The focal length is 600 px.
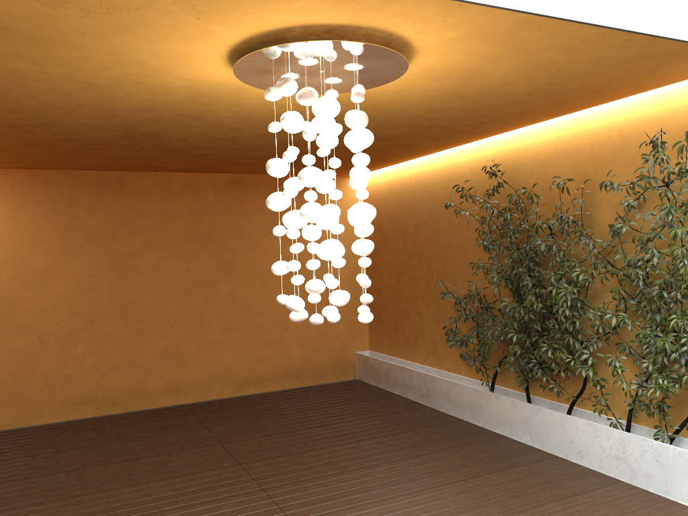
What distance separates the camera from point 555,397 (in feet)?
18.4

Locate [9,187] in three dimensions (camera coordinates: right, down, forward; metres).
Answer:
(-3.86, -0.82, 6.89)

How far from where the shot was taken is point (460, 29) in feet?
9.99

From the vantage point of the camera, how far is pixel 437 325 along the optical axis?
7.29 metres

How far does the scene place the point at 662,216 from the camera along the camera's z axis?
4538 mm

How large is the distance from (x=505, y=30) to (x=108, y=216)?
5.71 metres

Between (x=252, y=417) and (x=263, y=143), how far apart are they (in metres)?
3.15

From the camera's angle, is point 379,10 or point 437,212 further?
point 437,212

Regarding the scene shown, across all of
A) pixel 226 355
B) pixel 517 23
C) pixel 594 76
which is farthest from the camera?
pixel 226 355

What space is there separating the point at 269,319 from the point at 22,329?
3014 millimetres

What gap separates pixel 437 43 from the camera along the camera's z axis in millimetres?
3242

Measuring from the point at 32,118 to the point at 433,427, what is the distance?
15.4ft

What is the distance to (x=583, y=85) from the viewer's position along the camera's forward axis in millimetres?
4236

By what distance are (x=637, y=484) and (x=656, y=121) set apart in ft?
9.07

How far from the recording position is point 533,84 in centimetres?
415

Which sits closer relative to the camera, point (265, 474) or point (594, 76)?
point (594, 76)

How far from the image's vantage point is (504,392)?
20.4 ft

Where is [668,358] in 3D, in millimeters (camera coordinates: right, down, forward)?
(2301, 713, 4229)

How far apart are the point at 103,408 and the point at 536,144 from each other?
5836mm

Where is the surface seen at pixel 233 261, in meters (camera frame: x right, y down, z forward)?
(-1.49, 0.04, 8.03)

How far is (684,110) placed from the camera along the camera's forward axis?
14.3 feet

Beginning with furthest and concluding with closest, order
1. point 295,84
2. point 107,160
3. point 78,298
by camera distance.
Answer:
point 78,298
point 107,160
point 295,84

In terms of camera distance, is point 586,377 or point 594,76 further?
point 586,377
